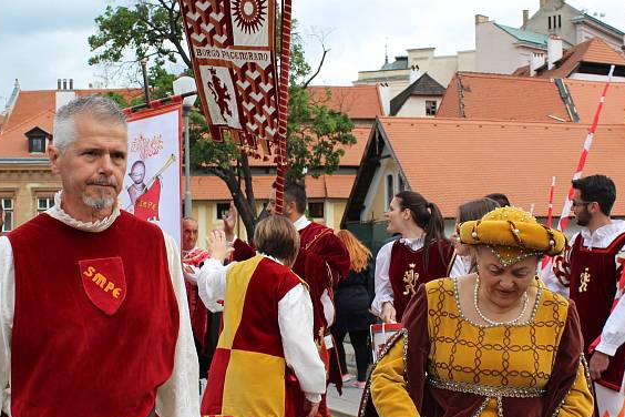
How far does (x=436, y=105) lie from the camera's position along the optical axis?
210 feet

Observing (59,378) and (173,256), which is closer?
(59,378)

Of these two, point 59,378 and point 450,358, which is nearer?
point 59,378

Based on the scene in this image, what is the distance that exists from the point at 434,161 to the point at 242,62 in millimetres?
24286

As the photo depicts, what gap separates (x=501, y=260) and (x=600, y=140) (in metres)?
32.1

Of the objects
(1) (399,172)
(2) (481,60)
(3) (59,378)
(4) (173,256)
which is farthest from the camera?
(2) (481,60)

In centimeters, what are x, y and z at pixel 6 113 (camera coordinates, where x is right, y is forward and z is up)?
(-2552, 7861, 790)

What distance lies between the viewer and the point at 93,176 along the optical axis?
9.30ft

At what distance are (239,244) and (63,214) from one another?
3582 mm

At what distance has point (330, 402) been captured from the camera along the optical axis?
1017cm

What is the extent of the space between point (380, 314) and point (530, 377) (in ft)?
14.3

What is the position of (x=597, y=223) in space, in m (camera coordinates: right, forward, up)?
(1.71, 5.75, -0.09)

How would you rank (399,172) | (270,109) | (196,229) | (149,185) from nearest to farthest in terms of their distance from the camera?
(270,109) → (149,185) → (196,229) → (399,172)

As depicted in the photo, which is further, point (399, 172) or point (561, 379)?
point (399, 172)

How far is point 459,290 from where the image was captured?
3.38 m

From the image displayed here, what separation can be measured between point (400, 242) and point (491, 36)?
66.4 metres

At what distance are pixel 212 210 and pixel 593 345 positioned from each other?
1783 inches

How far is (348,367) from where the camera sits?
13491mm

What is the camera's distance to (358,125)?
6336cm

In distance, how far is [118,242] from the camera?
290 centimetres

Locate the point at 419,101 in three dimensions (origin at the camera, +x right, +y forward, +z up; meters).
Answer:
(7.19, 64.31, 7.20)

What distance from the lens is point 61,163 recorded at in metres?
2.89

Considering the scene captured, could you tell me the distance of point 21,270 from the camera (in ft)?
8.85
